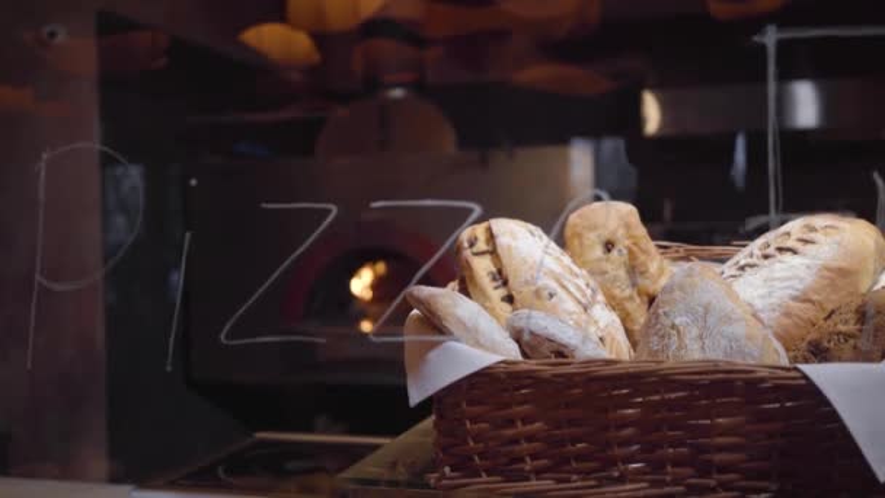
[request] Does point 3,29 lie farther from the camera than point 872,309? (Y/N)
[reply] Y
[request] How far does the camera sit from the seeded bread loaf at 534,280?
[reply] 1.40 m
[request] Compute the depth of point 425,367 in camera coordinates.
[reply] 1.31 m
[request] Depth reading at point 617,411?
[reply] 1.26 m
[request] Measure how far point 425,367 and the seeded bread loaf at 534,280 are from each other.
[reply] 0.17 m
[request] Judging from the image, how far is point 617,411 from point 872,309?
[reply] 0.27 m
